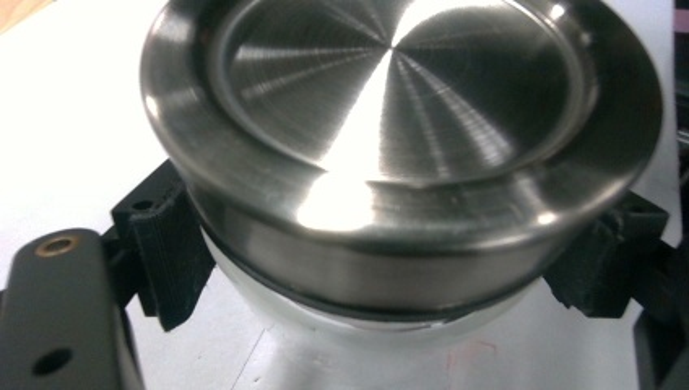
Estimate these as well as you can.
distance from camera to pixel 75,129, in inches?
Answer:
approximately 9.2 in
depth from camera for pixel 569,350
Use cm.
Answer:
approximately 17.5 cm
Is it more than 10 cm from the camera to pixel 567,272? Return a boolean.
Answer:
false
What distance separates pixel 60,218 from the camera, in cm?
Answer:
approximately 20.2 cm
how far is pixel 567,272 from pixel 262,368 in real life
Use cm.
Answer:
approximately 14.0 cm
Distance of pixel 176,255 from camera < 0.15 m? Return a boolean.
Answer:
true
